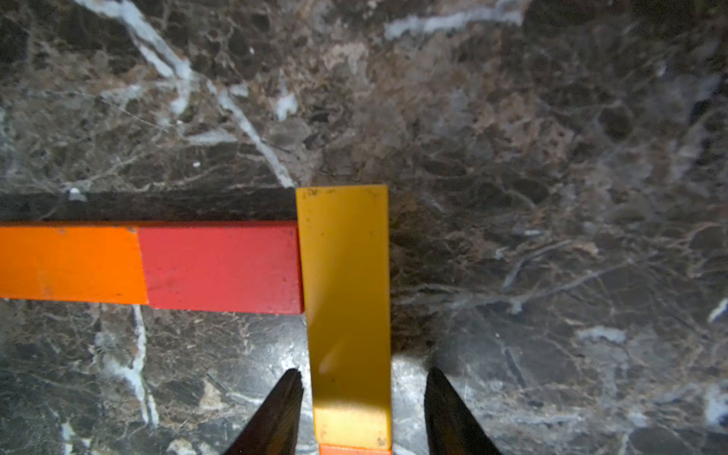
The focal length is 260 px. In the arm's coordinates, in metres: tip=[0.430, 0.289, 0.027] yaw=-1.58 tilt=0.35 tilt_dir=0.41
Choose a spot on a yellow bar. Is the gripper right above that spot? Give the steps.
Yellow bar: at (345, 276)
Spot straight below the gripper: (362, 379)
Gap right in the picture ≈ -0.005 m
Gap up in the picture ≈ 0.038 m
Picture right, in the arm's axes = (cos(yaw), sin(yaw)) = (cos(-1.58), sin(-1.58)) = (-0.009, -1.000)
Picture up, in the arm's axes = (-sin(yaw), cos(yaw)) = (1.000, -0.009)
Move = gap right × picture right + gap up × picture up = -0.005 × (-0.009, -1.000) + 0.038 × (1.000, -0.009) = (0.038, 0.005) m
New position = tip + move = (0.430, 0.289) + (0.038, 0.005) = (0.468, 0.294) m
Distance to move = √(0.038² + 0.005²) = 0.038 m
Lined up (within 0.02 m)? 0.038 ≥ 0.02, so no
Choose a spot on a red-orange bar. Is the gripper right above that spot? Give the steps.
Red-orange bar: at (220, 267)
Spot straight below the gripper: (362, 379)
Gap right in the picture ≈ -0.050 m
Gap up in the picture ≈ 0.039 m
Picture right, in the arm's axes = (cos(yaw), sin(yaw)) = (cos(-1.58), sin(-1.58)) = (-0.009, -1.000)
Picture up, in the arm's axes = (-sin(yaw), cos(yaw)) = (1.000, -0.009)
Move = gap right × picture right + gap up × picture up = -0.050 × (-0.009, -1.000) + 0.039 × (1.000, -0.009) = (0.039, 0.050) m
New position = tip + move = (0.430, 0.289) + (0.039, 0.050) = (0.469, 0.339) m
Distance to move = √(0.039² + 0.050²) = 0.063 m
Lined up (within 0.02 m)? 0.063 ≥ 0.02, so no
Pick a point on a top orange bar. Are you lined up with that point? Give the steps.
Top orange bar: at (70, 261)
Spot straight below the gripper: (362, 379)
Gap right in the picture ≈ -0.113 m
Gap up in the picture ≈ 0.038 m
Picture right, in the arm's axes = (cos(yaw), sin(yaw)) = (cos(-1.58), sin(-1.58)) = (-0.009, -1.000)
Picture up, in the arm's axes = (-sin(yaw), cos(yaw)) = (1.000, -0.009)
Move = gap right × picture right + gap up × picture up = -0.113 × (-0.009, -1.000) + 0.038 × (1.000, -0.009) = (0.039, 0.113) m
New position = tip + move = (0.430, 0.289) + (0.039, 0.113) = (0.469, 0.402) m
Distance to move = √(0.039² + 0.113²) = 0.120 m
Lined up (within 0.02 m)? 0.120 ≥ 0.02, so no
